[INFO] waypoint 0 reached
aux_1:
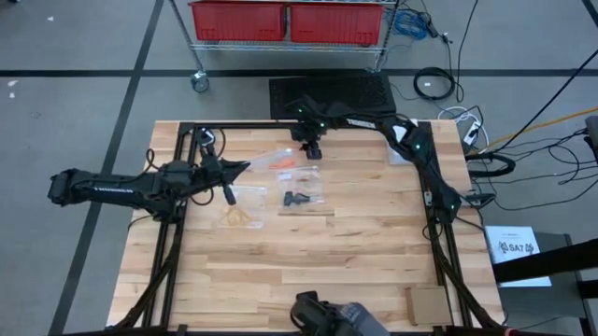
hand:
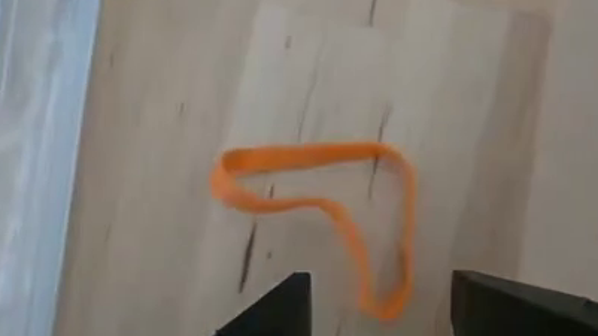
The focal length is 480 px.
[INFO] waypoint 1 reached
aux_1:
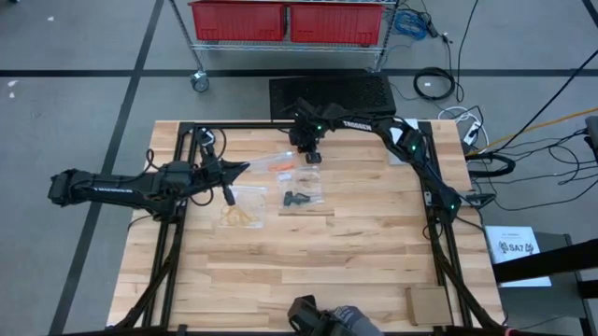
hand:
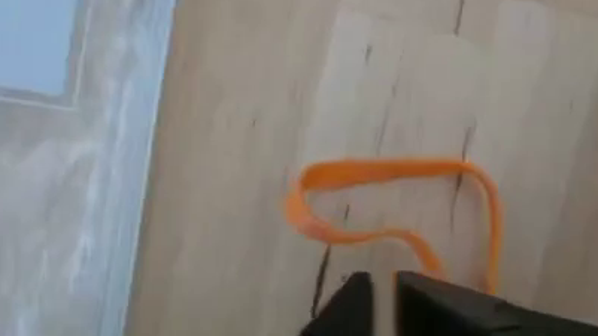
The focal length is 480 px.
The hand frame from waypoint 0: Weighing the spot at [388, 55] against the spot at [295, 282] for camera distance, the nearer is the spot at [295, 282].
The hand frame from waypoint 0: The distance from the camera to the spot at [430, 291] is 131 millimetres.
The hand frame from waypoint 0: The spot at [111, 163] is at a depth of 138 millimetres.
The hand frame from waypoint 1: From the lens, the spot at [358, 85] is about 133 millimetres away.
